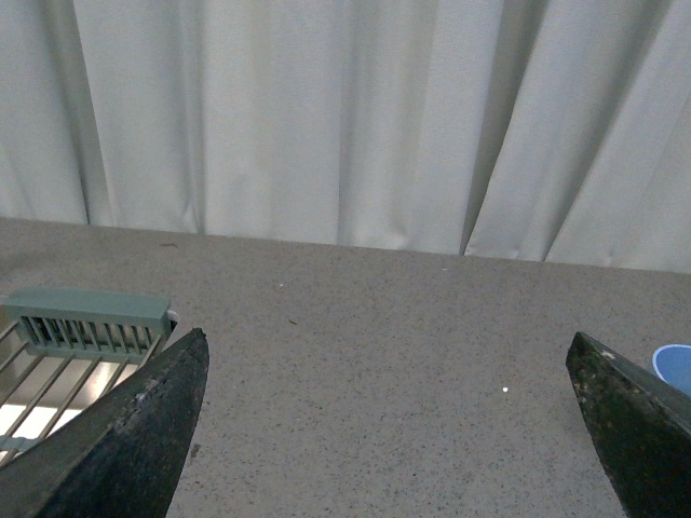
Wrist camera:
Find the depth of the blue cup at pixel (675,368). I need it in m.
approximately 0.354 meters

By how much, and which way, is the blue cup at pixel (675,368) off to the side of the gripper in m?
0.263 meters right

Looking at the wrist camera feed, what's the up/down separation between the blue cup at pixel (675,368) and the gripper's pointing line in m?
0.184 meters down

